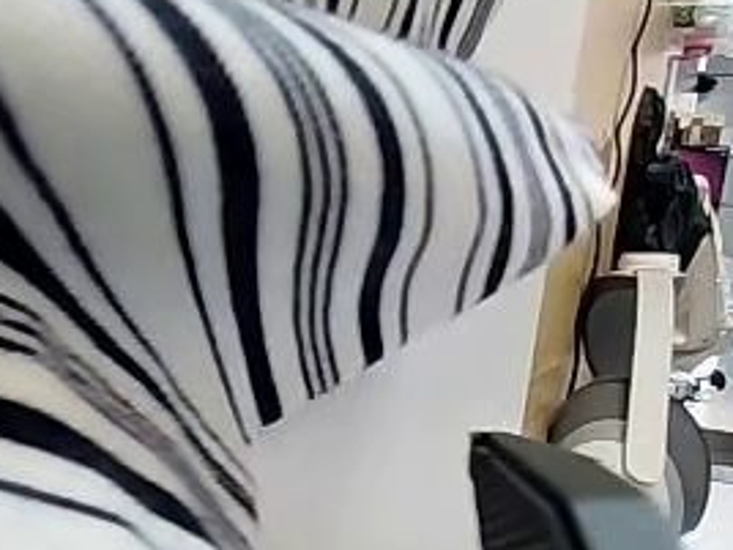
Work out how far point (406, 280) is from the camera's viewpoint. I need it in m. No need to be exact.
0.12 m
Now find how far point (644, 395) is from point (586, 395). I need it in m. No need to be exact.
0.04 m
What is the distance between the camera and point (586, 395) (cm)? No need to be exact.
59 cm
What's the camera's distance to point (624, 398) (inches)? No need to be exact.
23 in
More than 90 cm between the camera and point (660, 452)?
No
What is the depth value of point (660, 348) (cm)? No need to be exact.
59 cm
